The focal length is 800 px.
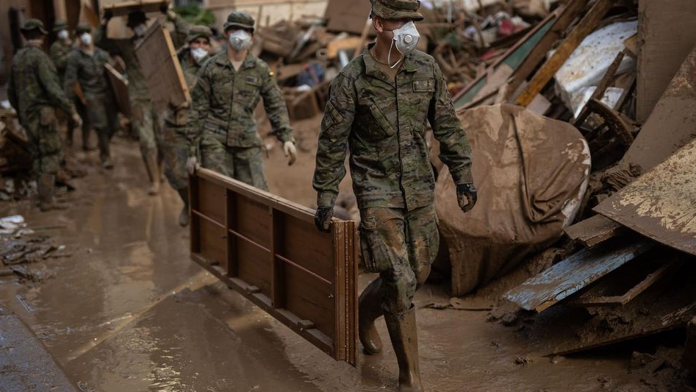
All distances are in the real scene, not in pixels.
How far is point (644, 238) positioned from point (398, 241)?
57.3 inches

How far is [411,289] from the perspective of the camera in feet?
14.7

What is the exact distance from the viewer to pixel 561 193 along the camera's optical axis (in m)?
5.72

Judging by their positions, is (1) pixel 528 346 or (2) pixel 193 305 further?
(2) pixel 193 305

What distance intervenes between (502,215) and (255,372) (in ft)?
6.91

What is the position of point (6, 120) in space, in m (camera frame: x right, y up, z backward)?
(-4.87, 1.07, -11.28)

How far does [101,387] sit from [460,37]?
9.38 meters

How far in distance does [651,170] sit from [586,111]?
1.63 metres

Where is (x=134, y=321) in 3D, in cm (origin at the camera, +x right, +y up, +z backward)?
(-162, -95, -599)

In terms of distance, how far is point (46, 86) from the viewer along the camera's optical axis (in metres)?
9.55

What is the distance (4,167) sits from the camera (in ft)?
35.3

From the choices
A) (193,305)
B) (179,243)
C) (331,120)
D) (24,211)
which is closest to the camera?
(331,120)

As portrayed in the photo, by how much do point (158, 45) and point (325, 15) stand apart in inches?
276

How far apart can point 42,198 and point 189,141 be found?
4124 millimetres

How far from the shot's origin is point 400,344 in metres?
4.45

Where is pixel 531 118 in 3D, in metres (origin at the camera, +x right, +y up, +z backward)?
(1.41, 0.59, -6.12)

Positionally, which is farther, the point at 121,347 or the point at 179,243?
the point at 179,243

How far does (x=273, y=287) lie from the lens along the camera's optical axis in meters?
5.19

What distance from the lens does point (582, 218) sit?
5.80 meters

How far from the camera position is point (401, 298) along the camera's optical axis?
443 centimetres

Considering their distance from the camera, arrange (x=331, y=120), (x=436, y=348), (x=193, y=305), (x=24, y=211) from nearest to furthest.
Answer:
(x=331, y=120) → (x=436, y=348) → (x=193, y=305) → (x=24, y=211)

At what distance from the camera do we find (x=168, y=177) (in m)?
8.81

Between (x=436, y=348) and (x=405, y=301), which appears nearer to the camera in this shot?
(x=405, y=301)
